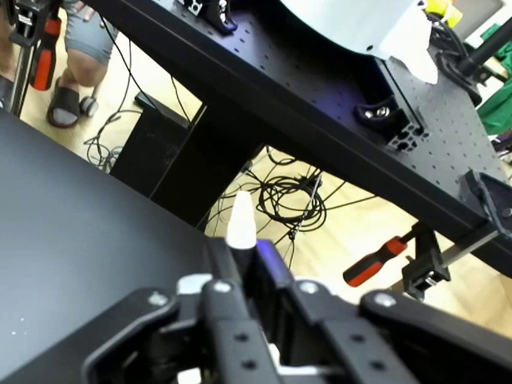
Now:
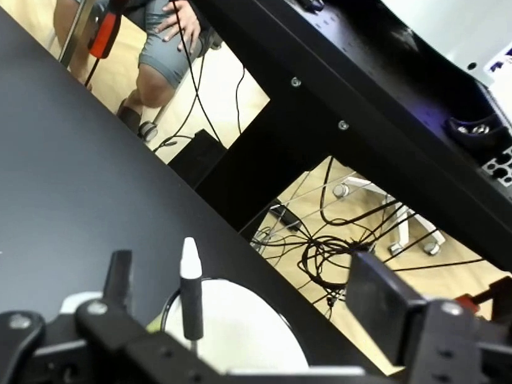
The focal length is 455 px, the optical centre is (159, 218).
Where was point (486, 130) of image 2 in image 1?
[386, 112]
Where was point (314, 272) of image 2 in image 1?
[273, 211]
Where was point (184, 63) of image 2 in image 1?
[108, 39]
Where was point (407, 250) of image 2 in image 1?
hidden
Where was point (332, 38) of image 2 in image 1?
[250, 58]
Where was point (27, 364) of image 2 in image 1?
on the gripper
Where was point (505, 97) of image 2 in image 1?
[405, 49]
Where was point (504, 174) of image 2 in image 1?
[406, 145]
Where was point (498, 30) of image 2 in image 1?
[381, 21]
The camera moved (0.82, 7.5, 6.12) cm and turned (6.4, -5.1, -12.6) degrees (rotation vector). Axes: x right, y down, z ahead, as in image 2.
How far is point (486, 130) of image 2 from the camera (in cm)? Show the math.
Same point in image 1: (386, 112)
Lens distortion: small
Corrected for the turn = (386, 112) rotated by (-6.4, 5.1, 12.6) degrees = (448, 218)
Shift in y = 218 - 130 = 88 px
Pixels from centre = 218 - 218 = 0 px
Depth = (focal length × move down - pixels from centre × move ahead) / shift = (455 × 7.5 - 0 × 6.12) / 88 = (3412.5 - 0) / 88 = 3412.5 / 88 = 38.8 cm
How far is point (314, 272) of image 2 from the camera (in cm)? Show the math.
Same point in image 1: (273, 211)
Lens distortion: small
Corrected for the turn = (273, 211) rotated by (-6.4, 5.1, 12.6) degrees = (311, 293)
Shift in y = 293 - 272 = 21 px
Pixels from centre = 293 - 218 = 75 px
Depth = (focal length × move down - pixels from centre × move ahead) / shift = (455 × 7.5 - 75 × 6.12) / 21 = (3412.5 - 459) / 21 = 2953.5 / 21 = 140.6 cm
